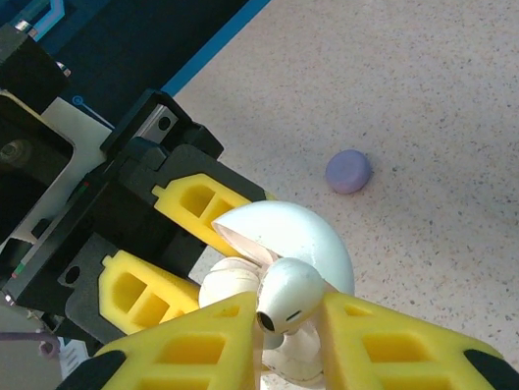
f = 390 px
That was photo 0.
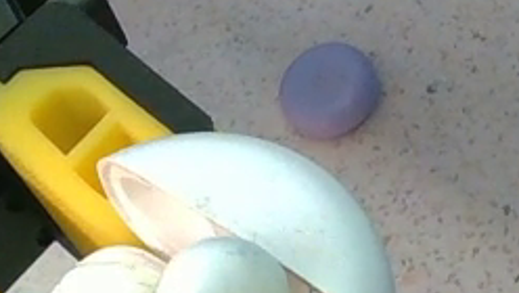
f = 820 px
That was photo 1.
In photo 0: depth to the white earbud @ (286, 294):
3 inches
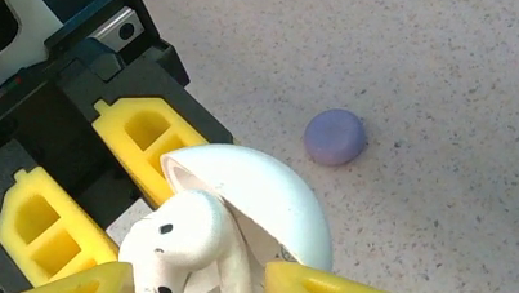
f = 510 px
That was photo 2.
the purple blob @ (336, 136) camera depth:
16 inches
